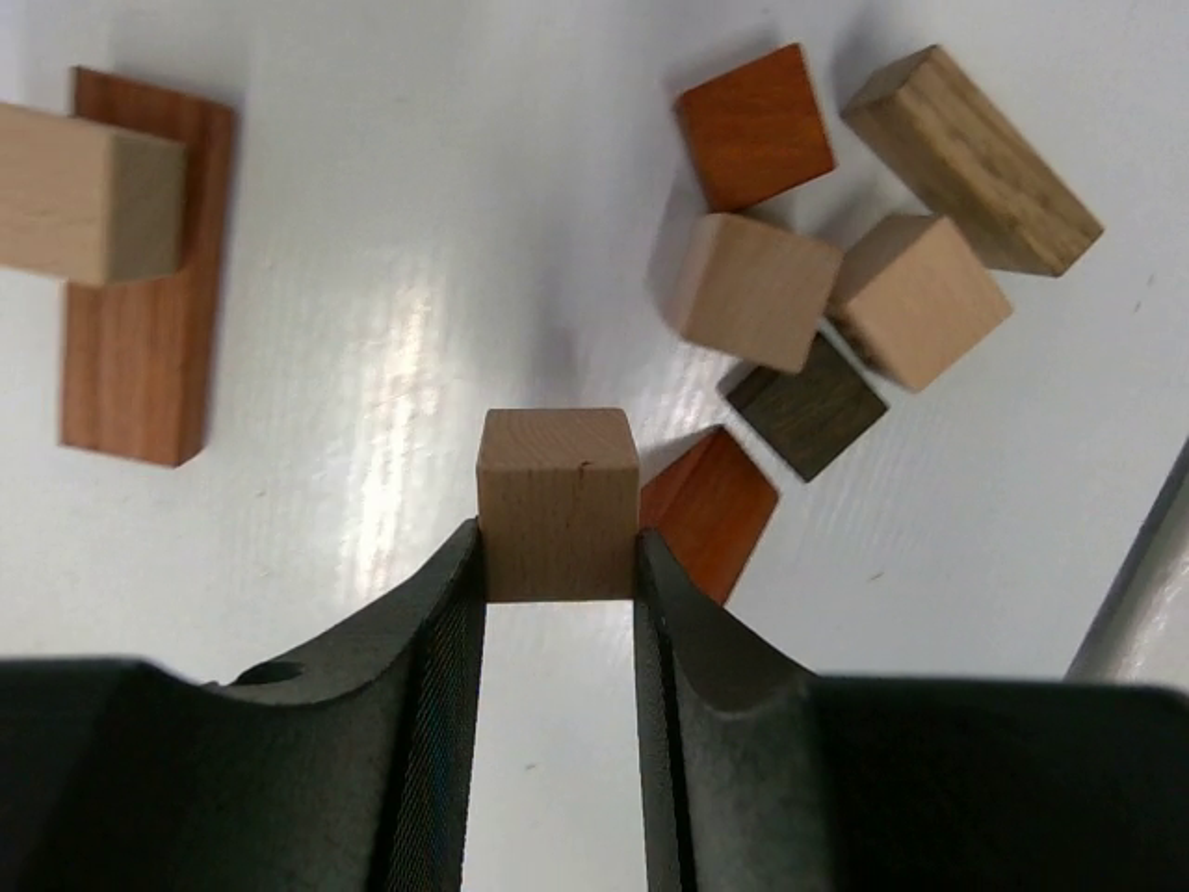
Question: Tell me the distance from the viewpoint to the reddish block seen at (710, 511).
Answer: 19.1 cm from the camera.

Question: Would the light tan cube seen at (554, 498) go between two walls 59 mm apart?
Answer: yes

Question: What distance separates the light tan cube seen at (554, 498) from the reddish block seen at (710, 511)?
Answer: Straight line: 7.4 cm.

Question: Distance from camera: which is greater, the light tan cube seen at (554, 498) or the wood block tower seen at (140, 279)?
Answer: That would be the wood block tower.

